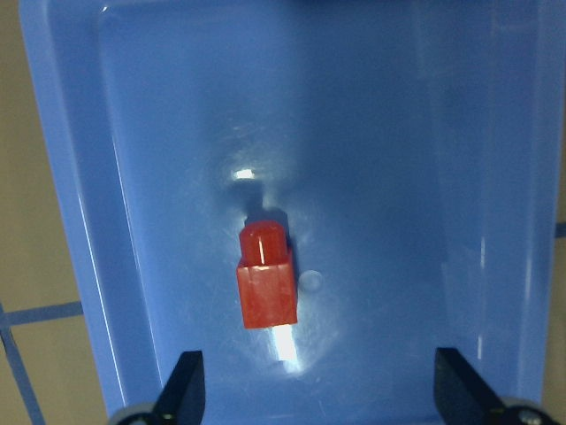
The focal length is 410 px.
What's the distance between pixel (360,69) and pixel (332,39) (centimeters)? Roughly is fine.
It's about 2 centimeters.

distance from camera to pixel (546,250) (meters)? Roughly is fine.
Close to 0.24 meters.

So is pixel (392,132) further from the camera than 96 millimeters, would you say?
yes

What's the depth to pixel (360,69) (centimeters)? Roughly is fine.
Around 23 centimeters.

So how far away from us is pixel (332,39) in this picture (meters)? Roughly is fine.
It's about 0.22 meters away.

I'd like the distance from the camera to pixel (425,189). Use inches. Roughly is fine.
It's roughly 10 inches from the lens.

